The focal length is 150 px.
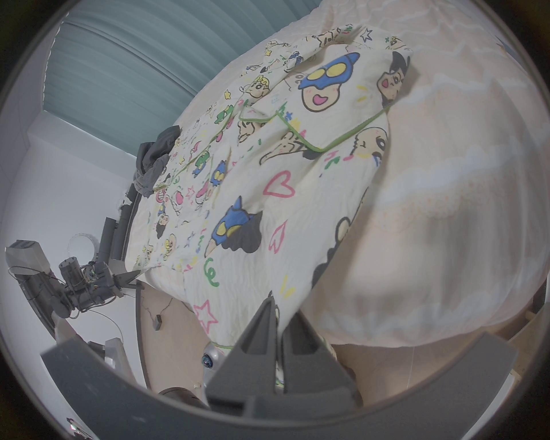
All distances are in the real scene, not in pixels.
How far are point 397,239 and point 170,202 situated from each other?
32.0 cm

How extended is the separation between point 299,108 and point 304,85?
20 millimetres

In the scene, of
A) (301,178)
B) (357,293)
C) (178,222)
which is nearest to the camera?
(357,293)

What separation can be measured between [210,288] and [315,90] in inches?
6.69

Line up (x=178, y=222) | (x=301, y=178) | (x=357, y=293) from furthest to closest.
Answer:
(x=178, y=222), (x=301, y=178), (x=357, y=293)

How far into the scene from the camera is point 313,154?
9.7 centimetres

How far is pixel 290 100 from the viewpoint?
100 mm

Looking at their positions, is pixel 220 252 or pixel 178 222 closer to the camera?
pixel 220 252

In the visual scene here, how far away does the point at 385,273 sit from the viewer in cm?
6.4

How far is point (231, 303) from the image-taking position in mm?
98

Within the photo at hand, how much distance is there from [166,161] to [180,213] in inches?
17.35

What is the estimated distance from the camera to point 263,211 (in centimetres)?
10.6

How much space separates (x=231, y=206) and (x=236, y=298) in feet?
0.231

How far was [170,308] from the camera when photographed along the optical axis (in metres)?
1.022

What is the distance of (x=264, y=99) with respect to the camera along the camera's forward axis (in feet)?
0.512

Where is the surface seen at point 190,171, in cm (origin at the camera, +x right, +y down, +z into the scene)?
(-14.8, -8.5, 23.2)

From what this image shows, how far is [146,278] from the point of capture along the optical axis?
12.74 inches

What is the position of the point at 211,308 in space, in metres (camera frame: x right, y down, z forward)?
(-0.050, 0.070, 0.101)

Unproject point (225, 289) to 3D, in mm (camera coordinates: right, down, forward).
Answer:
(-37, 52, 102)

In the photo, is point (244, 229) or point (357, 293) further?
point (244, 229)

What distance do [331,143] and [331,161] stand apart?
17mm

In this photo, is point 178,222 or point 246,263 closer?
point 246,263

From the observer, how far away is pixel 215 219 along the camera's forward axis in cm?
12.7
